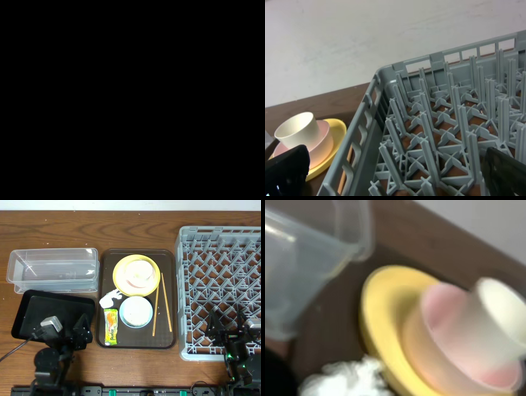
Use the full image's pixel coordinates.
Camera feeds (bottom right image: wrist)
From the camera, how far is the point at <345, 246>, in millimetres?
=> 247 millimetres
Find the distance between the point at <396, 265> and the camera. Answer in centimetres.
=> 47.6 centimetres
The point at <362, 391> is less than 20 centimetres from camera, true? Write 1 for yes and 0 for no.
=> 0
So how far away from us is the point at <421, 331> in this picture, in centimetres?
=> 35.3 centimetres
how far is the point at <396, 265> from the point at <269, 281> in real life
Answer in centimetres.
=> 22.5 centimetres
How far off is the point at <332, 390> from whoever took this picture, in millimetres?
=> 268 millimetres
